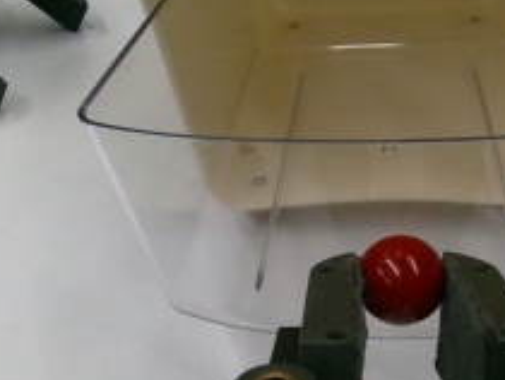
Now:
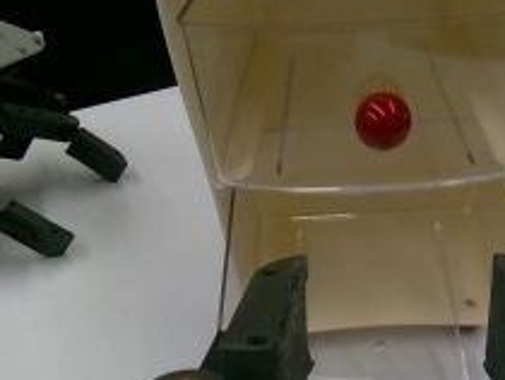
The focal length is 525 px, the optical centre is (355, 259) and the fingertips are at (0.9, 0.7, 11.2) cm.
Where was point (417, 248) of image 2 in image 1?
[449, 97]
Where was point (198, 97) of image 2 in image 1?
out of view
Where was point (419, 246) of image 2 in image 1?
[452, 94]
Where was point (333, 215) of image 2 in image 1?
[335, 46]
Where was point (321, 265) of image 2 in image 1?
[326, 122]
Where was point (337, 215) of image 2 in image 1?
[341, 46]
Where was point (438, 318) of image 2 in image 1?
[484, 195]
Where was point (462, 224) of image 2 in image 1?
out of view
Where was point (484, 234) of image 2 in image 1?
out of view
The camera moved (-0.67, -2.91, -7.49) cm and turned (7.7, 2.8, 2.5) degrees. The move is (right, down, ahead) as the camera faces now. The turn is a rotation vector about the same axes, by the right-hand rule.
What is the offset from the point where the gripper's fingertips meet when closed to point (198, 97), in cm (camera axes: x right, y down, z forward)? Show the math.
In image 1: out of view, so can't triangulate
Estimated depth ≈ 17.5 cm
Right of the camera = (x - centre x) · depth / focal length = (198 - 355) · 17.5 / 525 = -5.2 cm
Down from the camera = (y - centre y) · depth / focal length = (97 - 259) · 17.5 / 525 = -5.4 cm
From the fingertips = (right, down, depth) - fingertips = (-5.2, -5.4, 17.5) - (0.9, 0.7, 11.2) = (-6.1, -6.1, 6.3) cm
Between the fingers? no
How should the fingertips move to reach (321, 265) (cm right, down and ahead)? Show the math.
In image 1: (326, 122)
Lens distortion: small
With the camera's turn undone = (326, 122) rotated by (-7.7, -2.8, -2.5) degrees = (297, 197)
Parallax in y = 197 - 265 = -68 px
Pixels from centre = 197 - 259 = -62 px
Depth = (focal length · move down - pixels from centre · move ahead) / parallax = (525 · (-2.91) - (-62) · (-7.49)) / (-68) = (-1527.75 - 464.38) / (-68) = -1992.13 / (-68) = 29.3 cm
Right of the camera = (x - centre x) · depth / focal length = (321 - 355) · 29.3 / 525 = -1.9 cm
Down from the camera = (y - centre y) · depth / focal length = (265 - 259) · 29.3 / 525 = 0.3 cm
From the fingertips = (right, down, depth) - fingertips = (-1.9, 0.3, 29.3) - (0.9, 0.7, 11.2) = (-2.8, -0.4, 18.1) cm
Between the fingers? no
